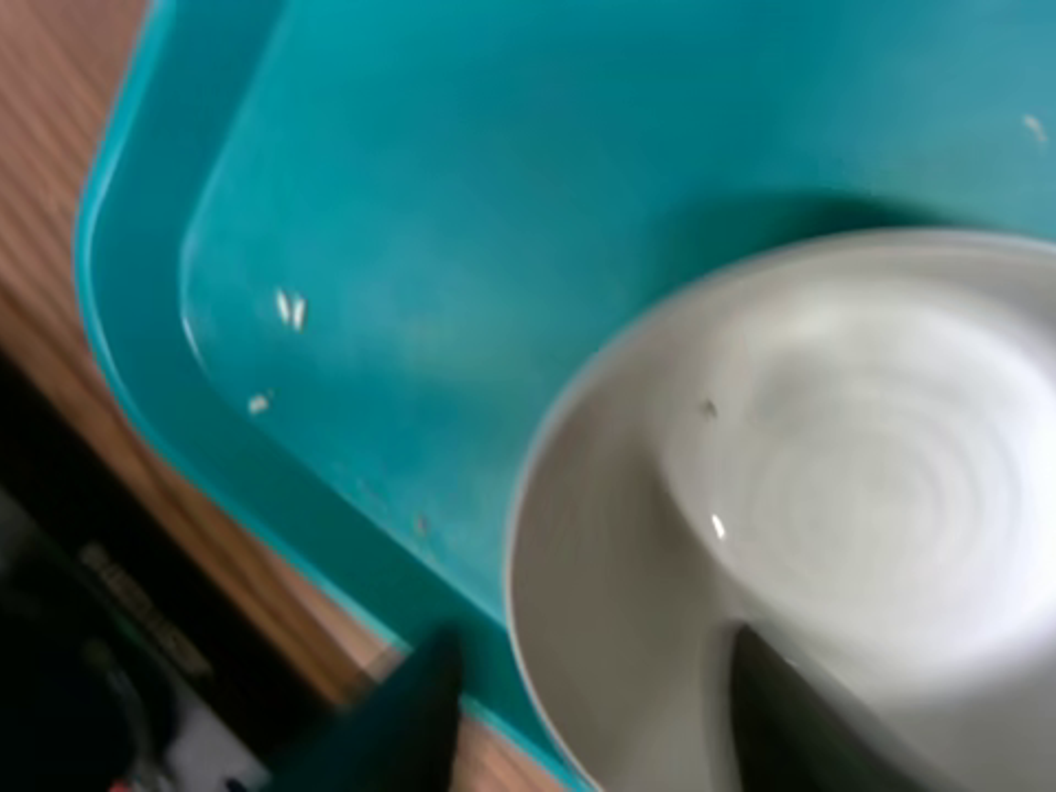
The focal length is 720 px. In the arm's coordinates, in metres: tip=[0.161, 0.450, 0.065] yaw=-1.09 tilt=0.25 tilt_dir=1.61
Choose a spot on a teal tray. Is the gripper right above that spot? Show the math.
Teal tray: at (458, 172)
Going straight down, the gripper lands at: (650, 489)
Error right in the image ≈ -0.044 m
Error up in the image ≈ 0.060 m
Image right, in the arm's axes = (cos(yaw), sin(yaw)) = (cos(-1.09), sin(-1.09)) = (0.462, -0.887)
Image up, in the arm's axes = (-sin(yaw), cos(yaw)) = (0.887, 0.462)
Move = error right × image right + error up × image up = -0.044 × (0.462, -0.887) + 0.060 × (0.887, 0.462) = (0.033, 0.067) m
Goal = tip + move = (0.161, 0.450) + (0.033, 0.067) = (0.194, 0.517) m
Distance to move = √(0.033² + 0.067²) = 0.075 m
Lined up (within 0.02 m)? 0.075 ≥ 0.02, so no
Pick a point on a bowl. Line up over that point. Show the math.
Bowl: at (929, 449)
Going straight down, the gripper lands at: (650, 489)
Error right in the image ≈ 0.051 m
Error up in the image ≈ 0.012 m
Image right, in the arm's axes = (cos(yaw), sin(yaw)) = (cos(-1.09), sin(-1.09)) = (0.462, -0.887)
Image up, in the arm's axes = (-sin(yaw), cos(yaw)) = (0.887, 0.462)
Move = error right × image right + error up × image up = 0.051 × (0.462, -0.887) + 0.012 × (0.887, 0.462) = (0.034, -0.040) m
Goal = tip + move = (0.161, 0.450) + (0.034, -0.040) = (0.195, 0.410) m
Distance to move = √(0.034² + (-0.040)²) = 0.052 m
Lined up before the move (within 0.02 m)? 0.052 ≥ 0.02, so no
